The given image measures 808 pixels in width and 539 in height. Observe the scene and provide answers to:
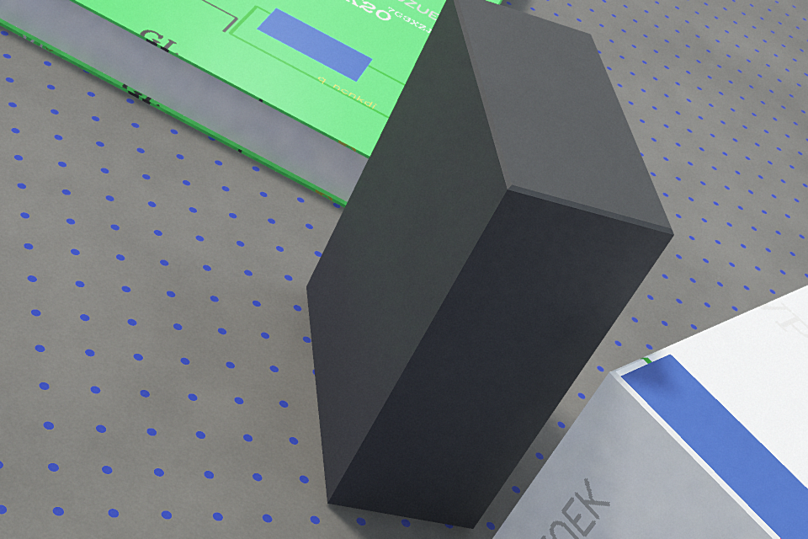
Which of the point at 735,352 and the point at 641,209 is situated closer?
the point at 641,209

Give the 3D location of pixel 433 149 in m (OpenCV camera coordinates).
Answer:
(0.007, -0.027, 0.307)

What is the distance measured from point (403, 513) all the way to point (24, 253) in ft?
0.38

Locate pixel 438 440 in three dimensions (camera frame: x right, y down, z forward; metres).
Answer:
(0.008, 0.039, 0.310)

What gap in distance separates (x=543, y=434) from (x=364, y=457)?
0.08 meters

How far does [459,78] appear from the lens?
0.991ft

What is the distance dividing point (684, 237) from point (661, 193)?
25 mm

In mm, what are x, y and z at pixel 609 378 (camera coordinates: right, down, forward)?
(43, 23, 286)

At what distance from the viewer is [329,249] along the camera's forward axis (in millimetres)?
364

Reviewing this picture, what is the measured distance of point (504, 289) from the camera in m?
0.28

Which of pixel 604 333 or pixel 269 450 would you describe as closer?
pixel 604 333

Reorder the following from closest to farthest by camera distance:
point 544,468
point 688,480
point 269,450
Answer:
point 688,480 → point 544,468 → point 269,450

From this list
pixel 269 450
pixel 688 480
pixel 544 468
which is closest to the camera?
pixel 688 480

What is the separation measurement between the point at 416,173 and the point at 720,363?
81 mm

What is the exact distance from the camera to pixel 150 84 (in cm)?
41.1

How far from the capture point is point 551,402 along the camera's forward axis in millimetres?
306

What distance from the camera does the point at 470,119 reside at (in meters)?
0.29

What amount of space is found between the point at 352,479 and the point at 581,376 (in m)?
0.11

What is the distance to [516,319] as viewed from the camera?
28.7 cm

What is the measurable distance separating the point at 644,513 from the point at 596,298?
0.05 meters

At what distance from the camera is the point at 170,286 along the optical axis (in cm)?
35.5

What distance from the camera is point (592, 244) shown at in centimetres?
27.6
